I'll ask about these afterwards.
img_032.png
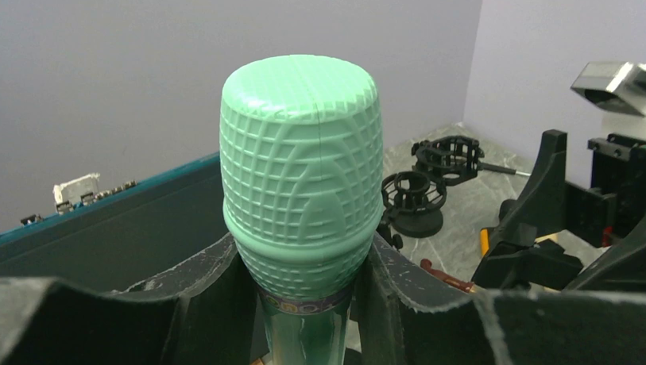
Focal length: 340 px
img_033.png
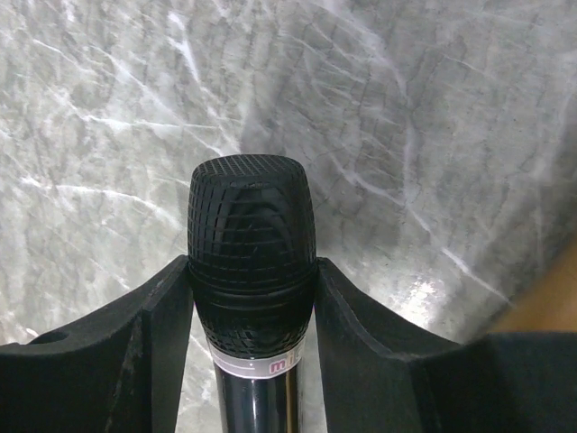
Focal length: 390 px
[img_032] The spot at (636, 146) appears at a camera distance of 25.0cm.
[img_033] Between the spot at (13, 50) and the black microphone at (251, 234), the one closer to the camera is the black microphone at (251, 234).
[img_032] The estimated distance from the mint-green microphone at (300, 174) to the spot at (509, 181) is 84.1cm.
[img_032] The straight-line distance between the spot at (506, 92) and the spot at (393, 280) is 95.2cm.
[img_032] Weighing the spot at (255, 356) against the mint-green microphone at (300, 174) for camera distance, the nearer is the mint-green microphone at (300, 174).
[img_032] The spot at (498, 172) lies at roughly 81.8cm from the camera.
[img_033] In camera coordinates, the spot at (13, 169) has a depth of 18.2cm.
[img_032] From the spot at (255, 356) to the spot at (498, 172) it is 67.2cm.
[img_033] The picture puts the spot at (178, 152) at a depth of 16.2cm.
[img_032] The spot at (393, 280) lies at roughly 8.2cm from the camera.
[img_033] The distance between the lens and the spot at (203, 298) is 12.5cm.
